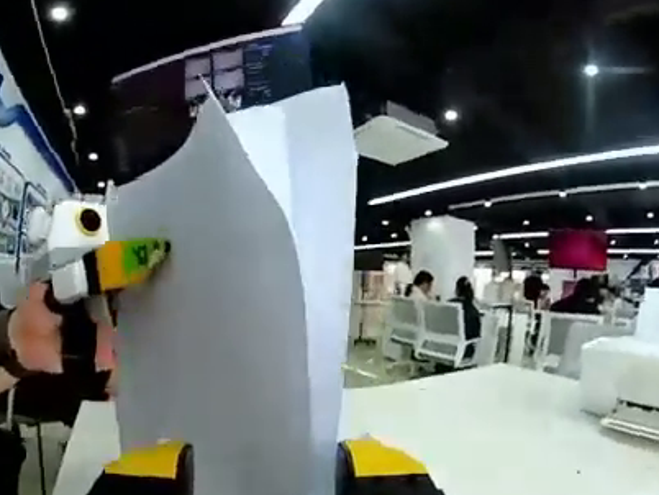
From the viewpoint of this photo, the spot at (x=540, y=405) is 0.598 m away.
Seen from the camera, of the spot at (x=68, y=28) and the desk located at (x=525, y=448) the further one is the spot at (x=68, y=28).
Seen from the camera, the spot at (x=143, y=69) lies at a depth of 0.785 m.
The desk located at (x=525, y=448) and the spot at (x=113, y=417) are 0.648 m apart.
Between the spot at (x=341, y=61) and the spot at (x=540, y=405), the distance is 2.797 m.
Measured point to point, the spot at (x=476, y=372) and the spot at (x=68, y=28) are 3.308 m apart.
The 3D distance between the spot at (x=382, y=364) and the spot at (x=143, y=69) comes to 4.106 m.
